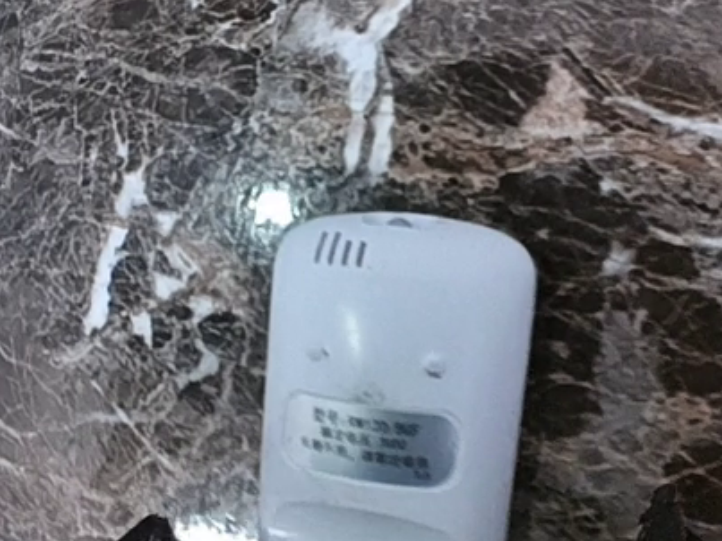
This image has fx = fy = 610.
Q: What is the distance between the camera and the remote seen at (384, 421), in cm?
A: 9.1 cm
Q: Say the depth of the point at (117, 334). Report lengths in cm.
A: 13.0 cm
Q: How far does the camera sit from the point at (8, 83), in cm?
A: 14.2 cm
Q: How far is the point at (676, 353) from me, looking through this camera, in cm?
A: 9.9 cm
